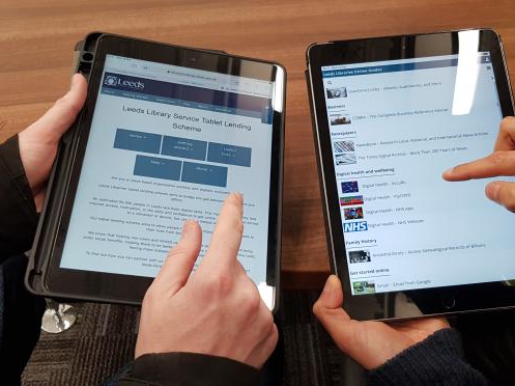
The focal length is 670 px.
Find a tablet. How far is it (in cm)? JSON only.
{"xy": [404, 183], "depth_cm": 58.8}
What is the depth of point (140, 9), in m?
0.810
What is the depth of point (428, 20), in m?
0.803
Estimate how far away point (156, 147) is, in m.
0.574
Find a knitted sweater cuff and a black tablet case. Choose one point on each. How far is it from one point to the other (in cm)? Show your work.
Knitted sweater cuff: pixel (427, 380), depth ≈ 57.1 cm
Black tablet case: pixel (58, 193), depth ≈ 54.5 cm
Offset across the image ≈ 34.3 cm
Depth offset = 57.1 - 54.5 = 2.6 cm
Total distance = √(offset across the image² + depth offset²) = √(34.3² + 2.6²) = 34.4 cm
